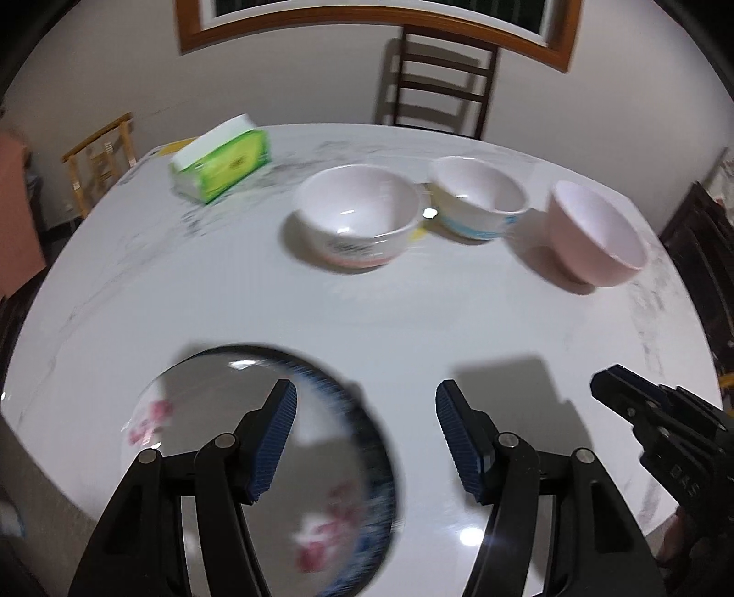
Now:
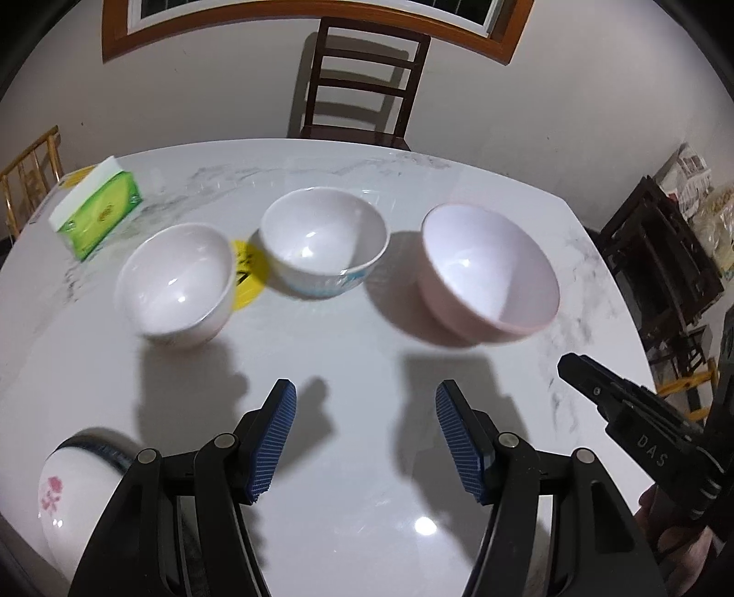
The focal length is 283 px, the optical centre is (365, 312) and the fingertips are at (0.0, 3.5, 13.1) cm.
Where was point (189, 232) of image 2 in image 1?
[366, 171]
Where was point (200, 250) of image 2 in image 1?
[381, 188]
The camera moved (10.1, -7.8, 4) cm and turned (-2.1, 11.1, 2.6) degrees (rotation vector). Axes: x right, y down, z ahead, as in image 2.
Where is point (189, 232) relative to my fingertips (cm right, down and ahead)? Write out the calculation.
In image 1: (366, 171)
Lens distortion: too large to triangulate
Estimated depth ≈ 21.3 cm
Right of the camera ≈ -16.0 cm
Down from the camera ≈ -7.3 cm
From the fingertips = (right, down, depth) - fingertips = (-16.0, -7.3, 21.3) - (0.0, 3.5, 13.1) = (-16.0, -10.8, 8.2) cm
Between the fingers? no
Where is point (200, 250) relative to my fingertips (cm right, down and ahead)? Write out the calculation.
In image 1: (381, 188)
Lens distortion: too large to triangulate
Estimated depth ≈ 22.6 cm
Right of the camera ≈ -15.3 cm
Down from the camera ≈ -5.7 cm
From the fingertips = (right, down, depth) - fingertips = (-15.3, -5.7, 22.6) - (0.0, 3.5, 13.1) = (-15.3, -9.2, 9.5) cm
Between the fingers? no
